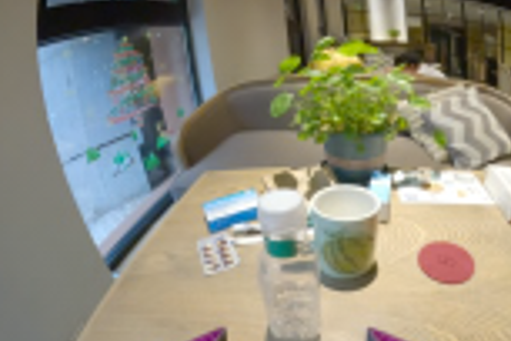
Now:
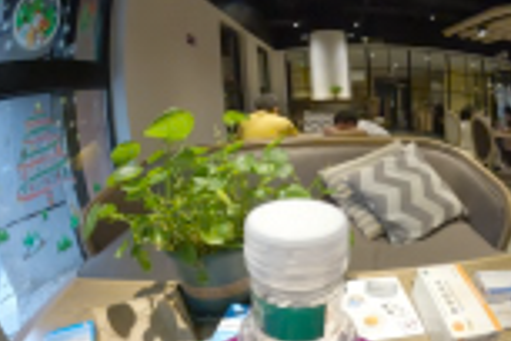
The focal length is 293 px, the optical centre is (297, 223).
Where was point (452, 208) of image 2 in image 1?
[505, 147]
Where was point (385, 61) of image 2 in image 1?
[440, 10]
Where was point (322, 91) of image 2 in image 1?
[380, 34]
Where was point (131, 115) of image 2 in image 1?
[212, 48]
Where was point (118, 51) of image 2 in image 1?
out of view
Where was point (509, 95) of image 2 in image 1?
out of view
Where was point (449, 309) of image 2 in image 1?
out of view
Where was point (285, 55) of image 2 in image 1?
out of view
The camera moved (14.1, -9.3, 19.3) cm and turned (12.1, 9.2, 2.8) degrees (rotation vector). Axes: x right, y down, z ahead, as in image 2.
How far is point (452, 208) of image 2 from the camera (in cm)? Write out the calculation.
Same point in image 1: (505, 147)
Lens distortion: too large to triangulate
Depth ~ 110.1 cm
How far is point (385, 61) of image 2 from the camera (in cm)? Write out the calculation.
Same point in image 1: (440, 10)
Lens distortion: too large to triangulate
Depth ~ 520.3 cm
